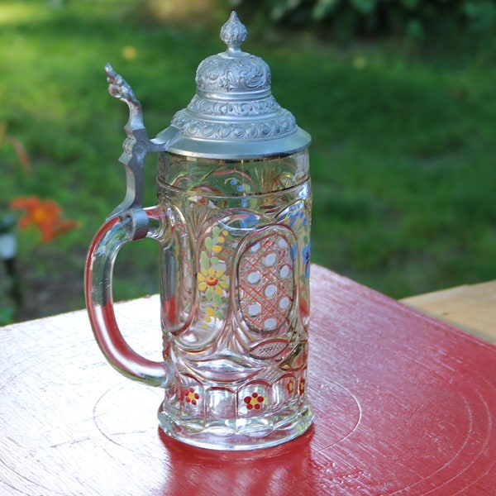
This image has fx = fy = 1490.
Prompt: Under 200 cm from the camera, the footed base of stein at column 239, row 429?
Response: yes

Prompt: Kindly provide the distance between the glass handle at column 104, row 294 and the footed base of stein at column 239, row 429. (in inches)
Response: approx 4.6 in

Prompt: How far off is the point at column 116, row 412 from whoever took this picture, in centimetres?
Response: I'd say 94.9 cm.

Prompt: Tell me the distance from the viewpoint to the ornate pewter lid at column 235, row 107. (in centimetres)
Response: That's 87.1 cm.

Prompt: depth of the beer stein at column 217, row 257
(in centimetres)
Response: Looks like 88.3 cm.

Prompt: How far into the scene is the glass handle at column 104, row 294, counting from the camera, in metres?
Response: The camera is 0.884 m from the glass handle at column 104, row 294.

